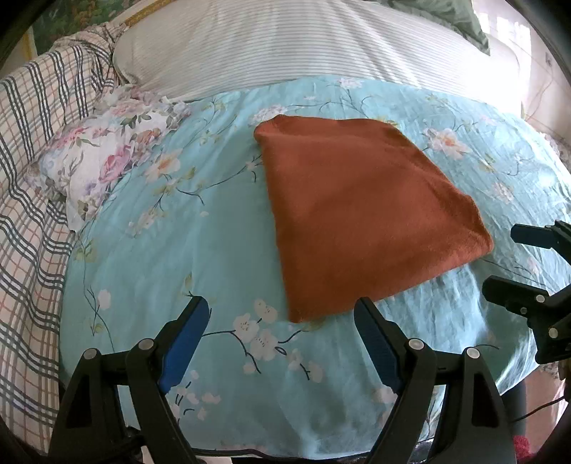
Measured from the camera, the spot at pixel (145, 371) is 5.5 cm away.
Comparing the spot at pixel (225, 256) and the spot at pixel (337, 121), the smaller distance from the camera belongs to the spot at pixel (225, 256).
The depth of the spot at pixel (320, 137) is 30.4 cm.
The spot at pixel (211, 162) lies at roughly 35.3 cm from the camera.
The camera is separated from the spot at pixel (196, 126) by 42.9 cm.
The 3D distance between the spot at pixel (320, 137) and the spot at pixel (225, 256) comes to 21.9 cm.
